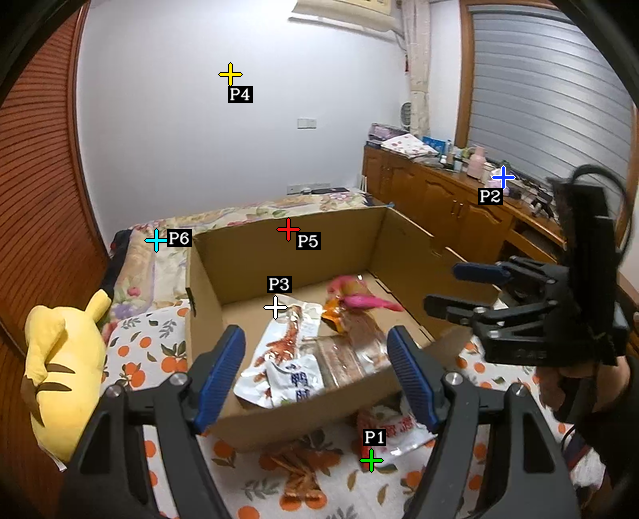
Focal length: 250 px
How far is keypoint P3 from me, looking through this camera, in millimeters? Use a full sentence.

Seen from the camera, keypoint P3 lies at a depth of 359mm.

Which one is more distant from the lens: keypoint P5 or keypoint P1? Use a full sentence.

Ranking keypoint P5 and keypoint P1 by depth, the farther comes out as keypoint P5.

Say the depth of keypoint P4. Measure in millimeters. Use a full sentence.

Measured from the camera, keypoint P4 is 1347mm away.

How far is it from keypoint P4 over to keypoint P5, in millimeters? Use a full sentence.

The vector from keypoint P4 to keypoint P5 has a length of 1827mm.

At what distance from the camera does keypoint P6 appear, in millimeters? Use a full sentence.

Seen from the camera, keypoint P6 lies at a depth of 955mm.

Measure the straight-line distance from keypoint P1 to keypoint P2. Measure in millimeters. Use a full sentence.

Between keypoint P1 and keypoint P2, the distance is 1631mm.

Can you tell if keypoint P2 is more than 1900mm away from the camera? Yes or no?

No

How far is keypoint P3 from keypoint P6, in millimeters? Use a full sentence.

The straight-line distance between keypoint P3 and keypoint P6 is 921mm.

